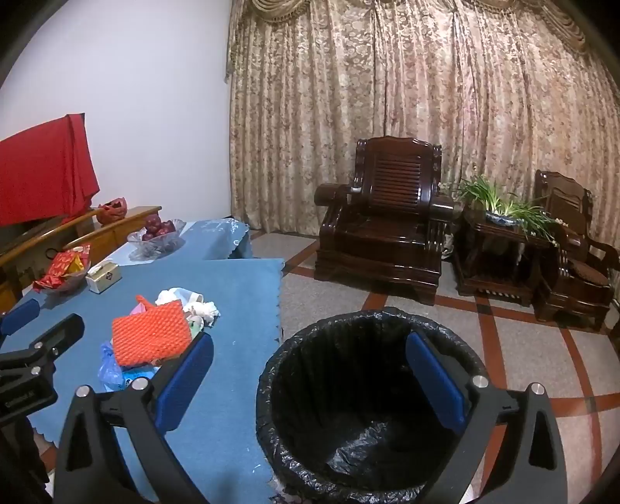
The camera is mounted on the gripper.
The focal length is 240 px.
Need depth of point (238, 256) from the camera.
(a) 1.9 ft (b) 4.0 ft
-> (b) 4.0 ft
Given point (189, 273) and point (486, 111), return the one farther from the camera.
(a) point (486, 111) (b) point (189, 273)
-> (a) point (486, 111)
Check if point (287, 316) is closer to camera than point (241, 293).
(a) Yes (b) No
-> (b) No
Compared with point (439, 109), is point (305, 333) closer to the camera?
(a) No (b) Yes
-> (b) Yes
